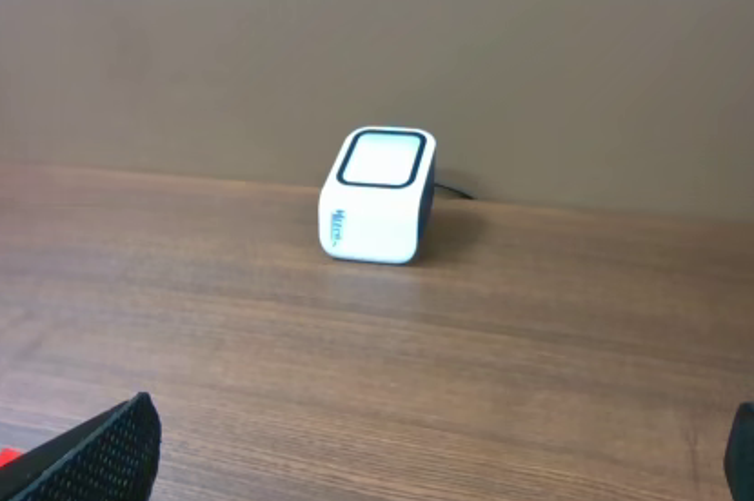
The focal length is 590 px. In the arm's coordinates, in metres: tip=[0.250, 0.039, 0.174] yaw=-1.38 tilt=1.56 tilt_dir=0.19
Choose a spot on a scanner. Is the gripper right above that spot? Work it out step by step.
Scanner: at (377, 193)
Going straight down, the gripper lands: below the picture
Gap right in the picture ≈ -0.059 m
Gap up in the picture ≈ 0.393 m
Picture right, in the arm's axes = (cos(yaw), sin(yaw)) = (cos(-1.38), sin(-1.38)) = (0.190, -0.982)
Picture up, in the arm's axes = (-sin(yaw), cos(yaw)) = (0.982, 0.190)
Move = gap right · picture right + gap up · picture up = -0.059 · (0.190, -0.982) + 0.393 · (0.982, 0.190) = (0.375, 0.133) m
New position = tip + move = (0.250, 0.039) + (0.375, 0.133) = (0.625, 0.172) m
Distance to move = √(0.375² + 0.133²) = 0.398 m
Lined up (within 0.02 m)? 0.398 ≥ 0.02, so no
